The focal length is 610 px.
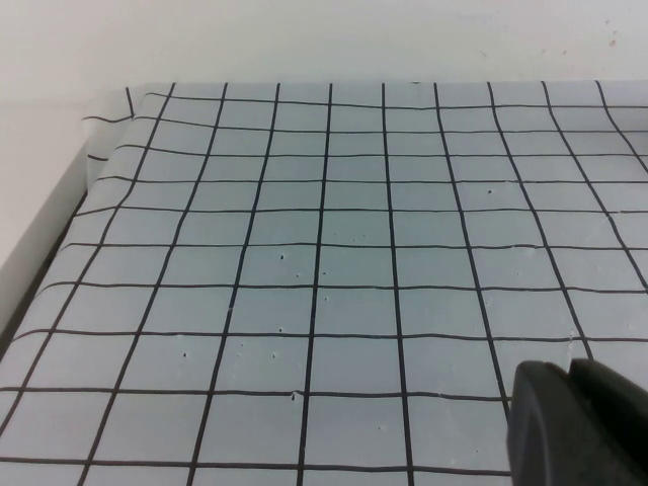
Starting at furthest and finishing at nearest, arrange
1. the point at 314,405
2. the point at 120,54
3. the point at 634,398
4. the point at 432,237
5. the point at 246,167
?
the point at 120,54 > the point at 246,167 > the point at 432,237 > the point at 314,405 > the point at 634,398

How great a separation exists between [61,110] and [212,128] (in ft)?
0.577

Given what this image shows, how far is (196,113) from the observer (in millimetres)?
562

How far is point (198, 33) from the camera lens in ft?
1.881

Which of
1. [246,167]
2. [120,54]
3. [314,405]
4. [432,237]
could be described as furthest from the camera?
[120,54]

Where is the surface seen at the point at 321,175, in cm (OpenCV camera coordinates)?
(0.1, -6.0, 48.4)

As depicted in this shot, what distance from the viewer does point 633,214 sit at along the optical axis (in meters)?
0.429

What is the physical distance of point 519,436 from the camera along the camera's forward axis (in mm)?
107

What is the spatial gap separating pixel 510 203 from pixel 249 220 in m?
0.190

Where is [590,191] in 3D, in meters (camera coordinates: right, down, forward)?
(0.199, -0.044, 0.452)

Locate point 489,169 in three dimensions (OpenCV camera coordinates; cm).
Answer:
(13.3, -6.4, 48.3)

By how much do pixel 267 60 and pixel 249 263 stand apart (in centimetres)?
26.7

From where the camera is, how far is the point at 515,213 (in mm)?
435

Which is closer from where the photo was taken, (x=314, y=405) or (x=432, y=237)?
(x=314, y=405)

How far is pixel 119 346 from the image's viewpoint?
1.131 ft

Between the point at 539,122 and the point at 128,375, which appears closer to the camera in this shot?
the point at 128,375

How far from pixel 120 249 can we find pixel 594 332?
0.985ft

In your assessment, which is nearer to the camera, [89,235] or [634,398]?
[634,398]

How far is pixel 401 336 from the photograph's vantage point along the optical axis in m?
0.345

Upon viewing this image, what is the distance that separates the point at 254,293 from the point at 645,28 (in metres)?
0.445

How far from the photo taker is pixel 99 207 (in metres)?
0.457

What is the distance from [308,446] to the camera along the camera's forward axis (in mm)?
291

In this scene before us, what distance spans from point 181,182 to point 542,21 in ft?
1.163
